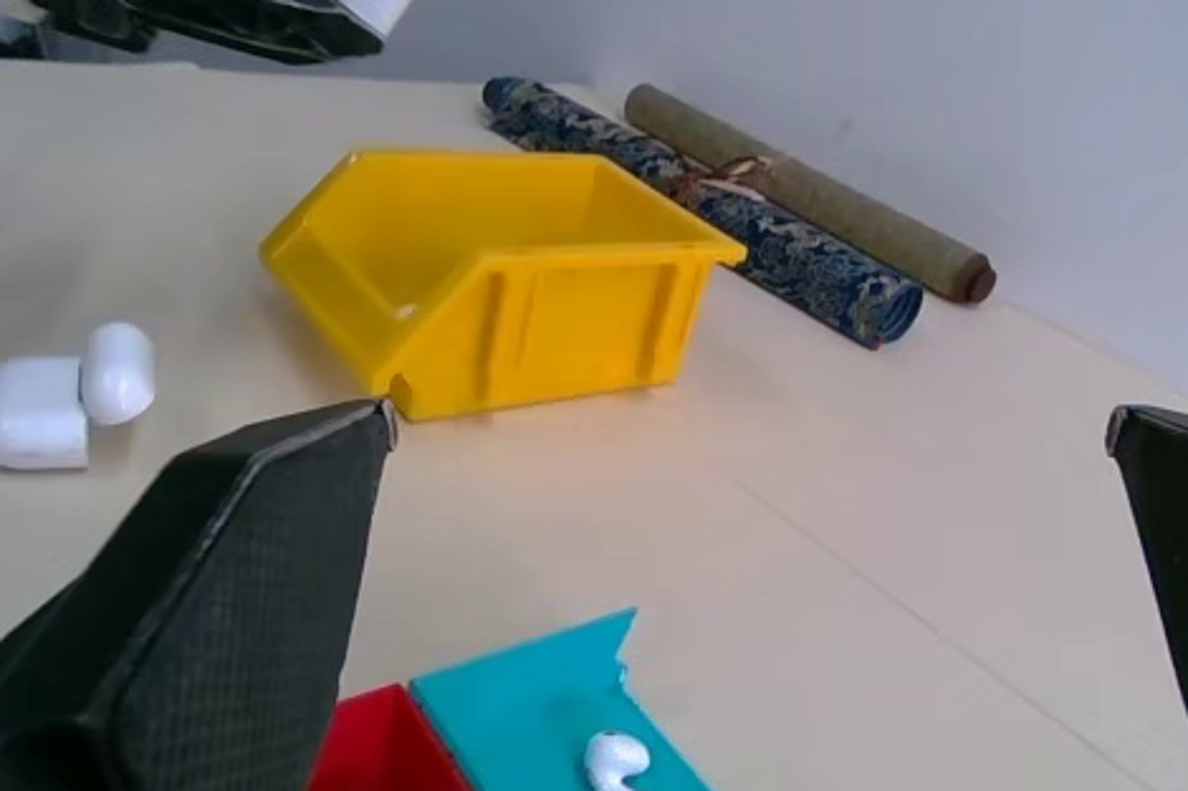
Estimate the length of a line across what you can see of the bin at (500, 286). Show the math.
Actual span ≈ 19.6 cm
Opposite edges: (281, 280), (700, 292)
Span in the image = √((700 − 281)² + (292 − 280)²) = 419 px
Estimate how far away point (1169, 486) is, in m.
0.090
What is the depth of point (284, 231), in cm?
45.3
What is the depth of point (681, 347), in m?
0.518
